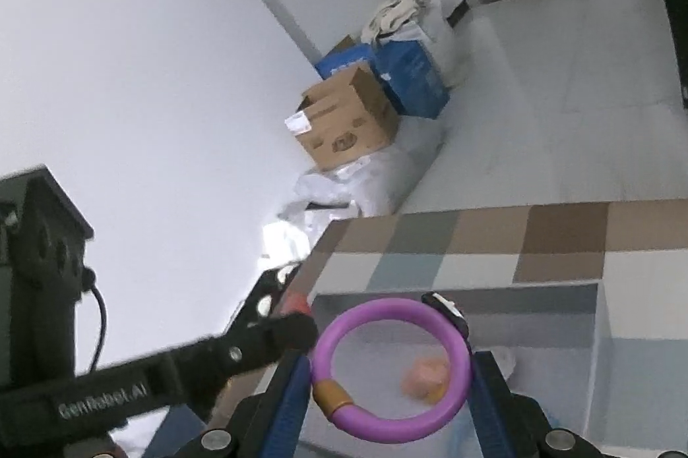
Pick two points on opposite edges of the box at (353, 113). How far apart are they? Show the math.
Physical size ~ 29.2 cm
Endpoints: (301, 144), (385, 95)
Size in pixels = sqrt((385 - 301)**2 + (144 - 95)**2) = 97 px
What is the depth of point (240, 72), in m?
1.09
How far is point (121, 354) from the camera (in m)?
0.87
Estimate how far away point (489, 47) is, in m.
1.62
